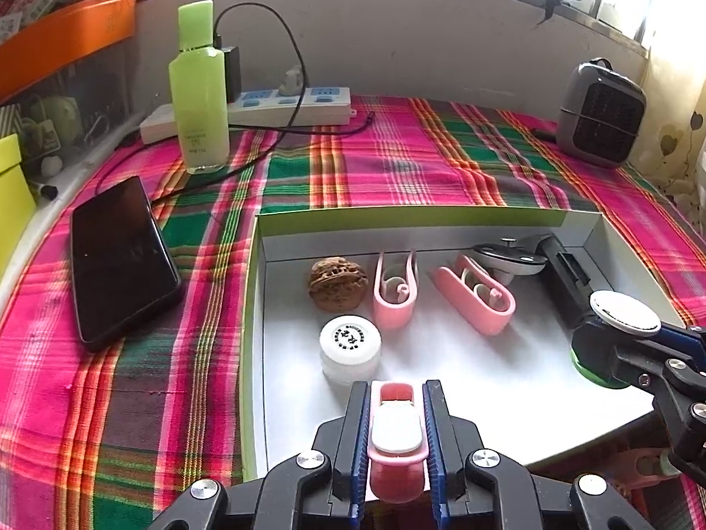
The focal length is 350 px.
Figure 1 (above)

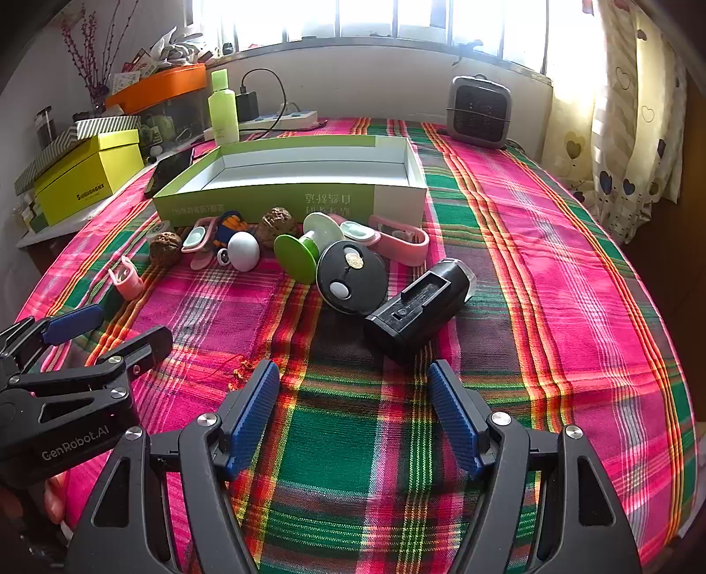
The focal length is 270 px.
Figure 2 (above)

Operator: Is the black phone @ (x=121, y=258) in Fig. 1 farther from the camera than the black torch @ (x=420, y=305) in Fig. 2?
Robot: Yes.
